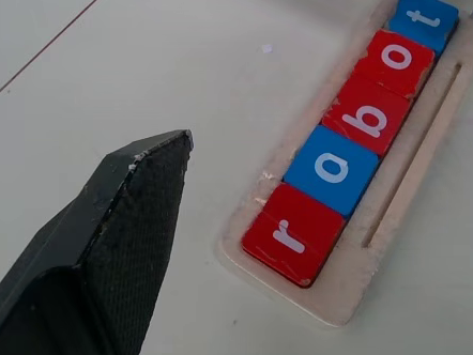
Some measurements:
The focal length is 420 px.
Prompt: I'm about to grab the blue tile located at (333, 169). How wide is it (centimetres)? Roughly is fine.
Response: Approximately 3 centimetres.

